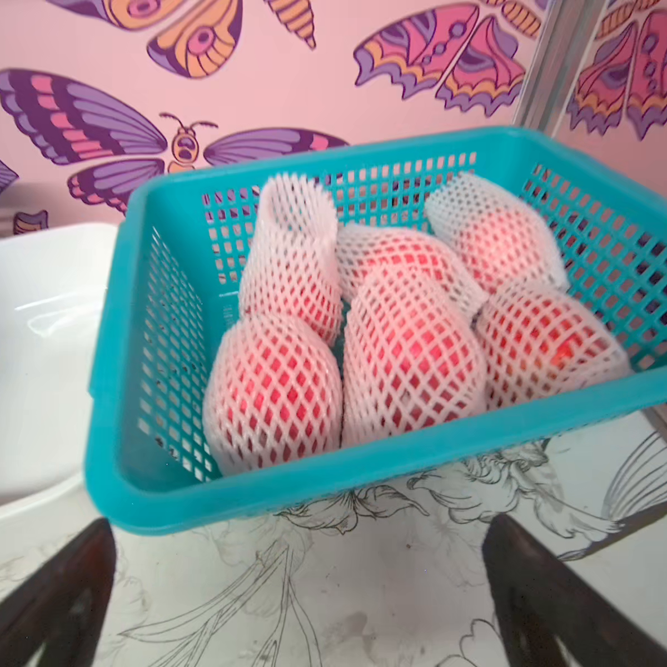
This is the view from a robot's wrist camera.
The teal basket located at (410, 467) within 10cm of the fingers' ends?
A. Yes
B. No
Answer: A. Yes
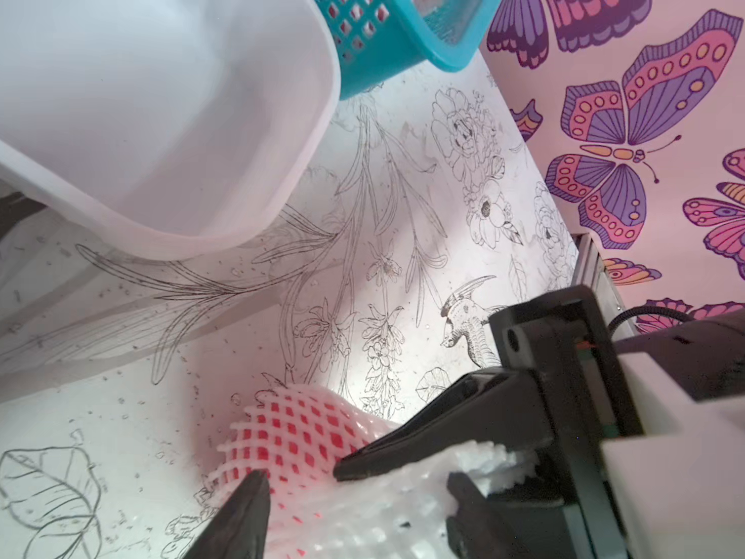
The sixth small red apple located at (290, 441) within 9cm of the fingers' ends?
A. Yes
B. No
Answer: A. Yes
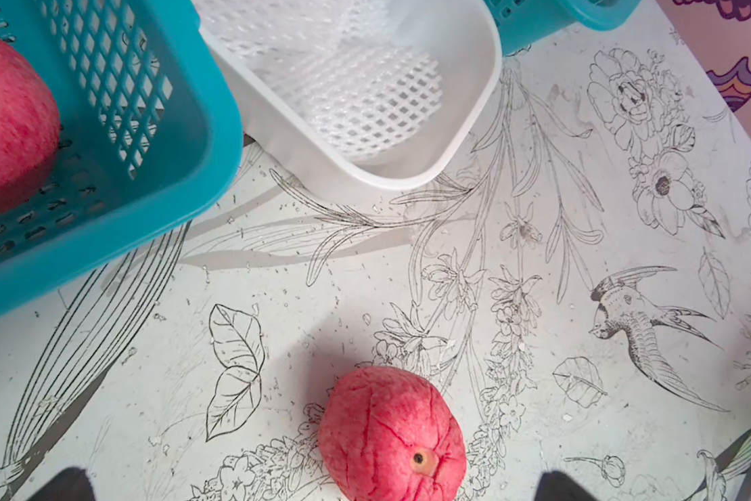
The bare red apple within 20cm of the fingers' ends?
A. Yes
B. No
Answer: A. Yes
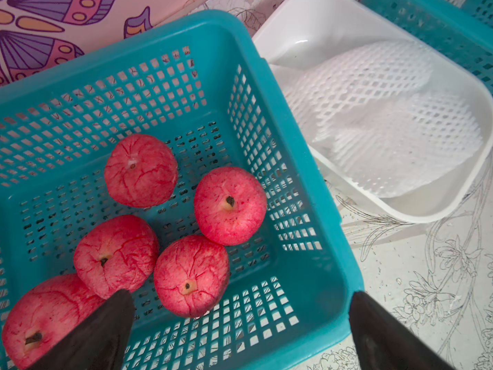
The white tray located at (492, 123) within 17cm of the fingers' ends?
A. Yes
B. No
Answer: B. No
